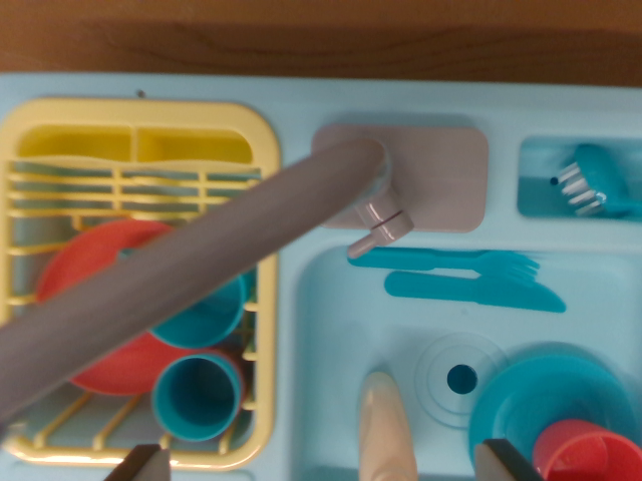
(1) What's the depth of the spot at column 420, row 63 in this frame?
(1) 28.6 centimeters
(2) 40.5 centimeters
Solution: 2
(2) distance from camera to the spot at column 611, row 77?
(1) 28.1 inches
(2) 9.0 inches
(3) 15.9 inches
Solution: 3
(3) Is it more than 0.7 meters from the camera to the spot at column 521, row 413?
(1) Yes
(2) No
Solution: 2
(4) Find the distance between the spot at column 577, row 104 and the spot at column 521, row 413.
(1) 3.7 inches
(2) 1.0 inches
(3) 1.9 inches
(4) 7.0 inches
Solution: 4
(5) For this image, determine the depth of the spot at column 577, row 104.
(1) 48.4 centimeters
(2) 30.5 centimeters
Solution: 2
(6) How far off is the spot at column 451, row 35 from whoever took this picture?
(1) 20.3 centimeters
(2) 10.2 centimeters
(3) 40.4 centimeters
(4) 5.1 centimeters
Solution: 3
